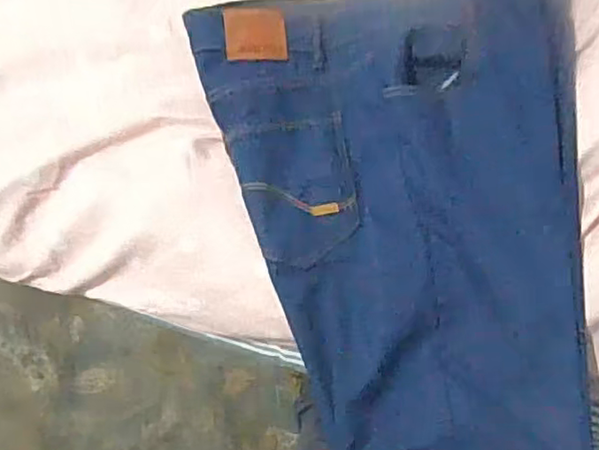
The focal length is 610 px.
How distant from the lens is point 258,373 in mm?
1329

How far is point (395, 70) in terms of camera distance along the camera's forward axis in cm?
70.6

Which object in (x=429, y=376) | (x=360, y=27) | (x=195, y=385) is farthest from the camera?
(x=195, y=385)

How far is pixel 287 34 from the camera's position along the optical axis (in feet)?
2.441

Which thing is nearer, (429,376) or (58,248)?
(429,376)

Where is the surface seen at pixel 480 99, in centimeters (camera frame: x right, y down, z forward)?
(18.8, -12.2, 67.0)

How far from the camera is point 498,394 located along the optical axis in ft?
1.995

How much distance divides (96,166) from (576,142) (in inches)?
21.12

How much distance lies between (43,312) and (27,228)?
2.470 ft

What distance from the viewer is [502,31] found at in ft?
2.193

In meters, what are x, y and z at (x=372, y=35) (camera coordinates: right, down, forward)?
(0.081, -0.199, 0.724)

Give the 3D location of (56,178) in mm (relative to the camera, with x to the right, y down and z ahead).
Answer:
(-294, -49, 764)

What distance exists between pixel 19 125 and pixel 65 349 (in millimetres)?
818

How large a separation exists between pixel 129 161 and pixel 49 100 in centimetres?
13.0

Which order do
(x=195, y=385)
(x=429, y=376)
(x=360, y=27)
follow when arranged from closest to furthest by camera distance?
(x=429, y=376) → (x=360, y=27) → (x=195, y=385)

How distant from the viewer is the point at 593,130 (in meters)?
0.661

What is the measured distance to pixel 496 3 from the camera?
2.197 feet

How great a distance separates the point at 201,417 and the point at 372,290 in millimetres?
824

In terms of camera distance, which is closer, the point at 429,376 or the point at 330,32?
the point at 429,376

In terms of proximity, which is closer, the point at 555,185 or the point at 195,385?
the point at 555,185

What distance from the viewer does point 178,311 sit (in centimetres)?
72.6

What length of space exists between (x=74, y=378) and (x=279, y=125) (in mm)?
928

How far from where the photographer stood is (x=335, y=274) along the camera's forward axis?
2.220 ft
